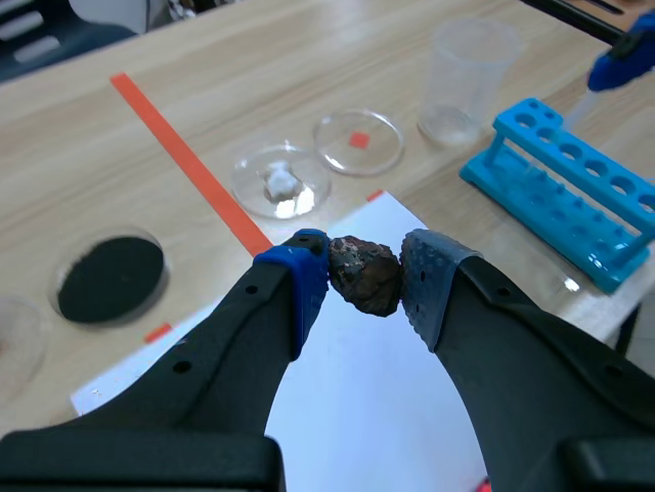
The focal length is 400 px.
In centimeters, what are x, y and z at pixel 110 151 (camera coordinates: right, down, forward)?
(-22.3, -10.3, 40.2)

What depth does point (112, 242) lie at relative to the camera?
1.113 ft

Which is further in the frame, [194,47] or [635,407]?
[194,47]

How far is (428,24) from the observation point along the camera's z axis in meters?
0.55

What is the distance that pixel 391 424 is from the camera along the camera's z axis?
268 mm

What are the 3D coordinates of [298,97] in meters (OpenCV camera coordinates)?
(-0.037, -0.176, 0.456)

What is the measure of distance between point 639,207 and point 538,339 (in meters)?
0.27

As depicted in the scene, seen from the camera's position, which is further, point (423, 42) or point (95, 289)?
point (423, 42)

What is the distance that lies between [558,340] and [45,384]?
321mm

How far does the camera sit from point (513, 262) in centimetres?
34.1

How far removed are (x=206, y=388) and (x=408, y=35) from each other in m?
0.57

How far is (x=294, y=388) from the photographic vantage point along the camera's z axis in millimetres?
279

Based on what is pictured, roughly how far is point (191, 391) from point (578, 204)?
389 millimetres

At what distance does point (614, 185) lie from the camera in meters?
0.30

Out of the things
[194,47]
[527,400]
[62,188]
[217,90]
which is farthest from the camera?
[194,47]

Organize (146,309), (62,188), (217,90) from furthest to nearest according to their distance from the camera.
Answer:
1. (217,90)
2. (62,188)
3. (146,309)

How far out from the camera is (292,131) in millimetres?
424

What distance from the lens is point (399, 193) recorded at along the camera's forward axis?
1.252 ft

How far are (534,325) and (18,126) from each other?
52.1cm

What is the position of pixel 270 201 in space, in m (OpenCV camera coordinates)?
(-0.056, -0.048, 0.370)

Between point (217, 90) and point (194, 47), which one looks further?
point (194, 47)

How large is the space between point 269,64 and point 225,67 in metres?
0.05

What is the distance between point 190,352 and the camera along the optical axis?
80mm
